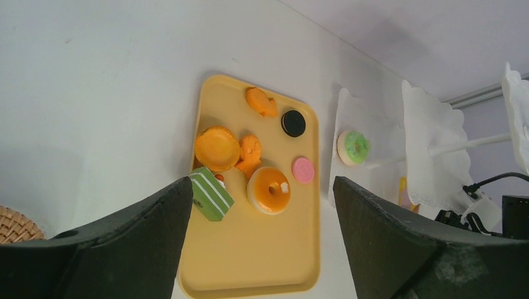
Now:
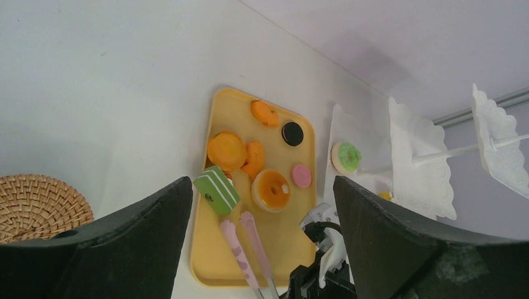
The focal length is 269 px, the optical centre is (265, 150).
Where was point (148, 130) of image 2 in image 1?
[126, 129]
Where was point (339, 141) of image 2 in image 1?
[346, 129]
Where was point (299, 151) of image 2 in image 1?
[301, 143]
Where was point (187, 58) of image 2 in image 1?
[170, 43]
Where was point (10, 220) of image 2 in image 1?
out of view
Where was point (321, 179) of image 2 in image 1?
[326, 173]
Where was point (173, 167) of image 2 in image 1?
[157, 170]
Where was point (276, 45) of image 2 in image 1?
[273, 22]
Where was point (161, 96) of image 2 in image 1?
[140, 89]
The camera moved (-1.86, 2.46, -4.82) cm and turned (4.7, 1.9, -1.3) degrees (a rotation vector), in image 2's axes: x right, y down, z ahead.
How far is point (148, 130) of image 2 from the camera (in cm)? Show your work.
Match in image 1: (126, 129)
Lens distortion: small
Corrected for the turn = (126, 129) rotated by (-4.7, -1.9, 1.3) degrees = (115, 148)
Shift in x = 115 - 148 = -33 px
Pixels from centre = 115 - 265 = -150 px
Depth = (focal length × move right - pixels from centre × move ahead) / shift = (269 × (-1.86) - (-150) × (-4.82)) / (-33) = (-500.34 - 723) / (-33) = -1223.34 / (-33) = 37.1 cm
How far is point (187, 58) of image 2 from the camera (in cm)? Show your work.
Match in image 1: (170, 43)
Lens distortion: small
Corrected for the turn = (170, 43) rotated by (-4.7, -1.9, 1.3) degrees = (165, 65)
Shift in x = 165 - 187 = -22 px
Pixels from centre = 165 - 265 = -100 px
Depth = (focal length × move right - pixels from centre × move ahead) / shift = (269 × (-1.86) - (-100) × (-4.82)) / (-22) = (-500.34 - 482) / (-22) = -982.34 / (-22) = 44.7 cm
